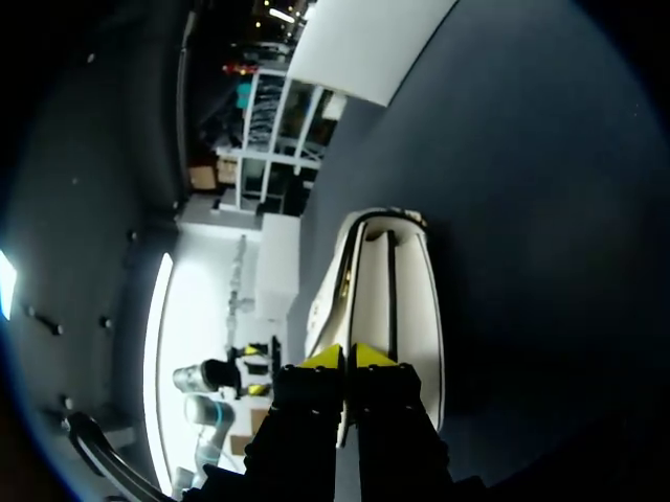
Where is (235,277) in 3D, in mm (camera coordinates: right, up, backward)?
(-1226, -199, -2240)

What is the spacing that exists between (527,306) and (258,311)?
0.877 m

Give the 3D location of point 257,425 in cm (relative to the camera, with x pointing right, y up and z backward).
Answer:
(-110.3, -205.7, -202.6)

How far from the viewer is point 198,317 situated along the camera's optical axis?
2.552 meters

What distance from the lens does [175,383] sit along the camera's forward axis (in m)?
0.482

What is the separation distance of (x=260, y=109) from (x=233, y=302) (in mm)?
2175

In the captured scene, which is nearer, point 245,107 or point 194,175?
point 245,107

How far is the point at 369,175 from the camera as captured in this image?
29.5cm

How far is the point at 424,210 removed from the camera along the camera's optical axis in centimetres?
17.7

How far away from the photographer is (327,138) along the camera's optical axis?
9.438 feet

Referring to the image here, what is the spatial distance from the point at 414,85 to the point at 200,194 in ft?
14.199

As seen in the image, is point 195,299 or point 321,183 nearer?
point 321,183

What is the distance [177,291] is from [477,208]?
11.959 feet

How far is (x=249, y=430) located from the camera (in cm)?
195.2

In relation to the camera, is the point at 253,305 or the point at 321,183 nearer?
the point at 321,183

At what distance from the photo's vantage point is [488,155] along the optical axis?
113 mm

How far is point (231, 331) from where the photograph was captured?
1960 millimetres

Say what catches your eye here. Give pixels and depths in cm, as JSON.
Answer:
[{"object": "bag", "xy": [403, 303], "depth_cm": 12.7}]
